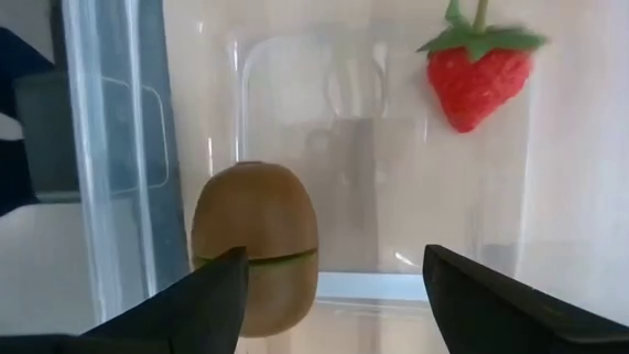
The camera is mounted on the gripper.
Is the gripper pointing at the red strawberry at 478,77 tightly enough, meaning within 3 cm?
No

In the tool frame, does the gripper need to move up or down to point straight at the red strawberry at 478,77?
Up

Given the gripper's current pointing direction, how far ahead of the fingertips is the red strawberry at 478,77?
2.6 cm

